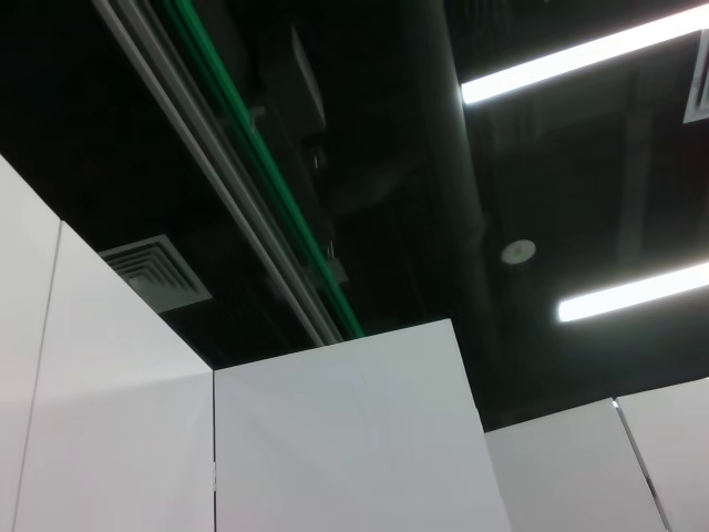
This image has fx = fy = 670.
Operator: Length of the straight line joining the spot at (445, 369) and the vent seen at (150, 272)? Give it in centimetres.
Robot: 260.9 cm
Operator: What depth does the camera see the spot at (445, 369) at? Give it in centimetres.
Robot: 103.7 cm
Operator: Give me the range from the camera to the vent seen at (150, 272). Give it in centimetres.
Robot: 338.2 cm
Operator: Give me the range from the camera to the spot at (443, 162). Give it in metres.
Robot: 3.439 m
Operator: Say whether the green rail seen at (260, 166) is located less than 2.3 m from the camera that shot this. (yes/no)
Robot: No
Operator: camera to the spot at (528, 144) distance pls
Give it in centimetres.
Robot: 358.4 cm
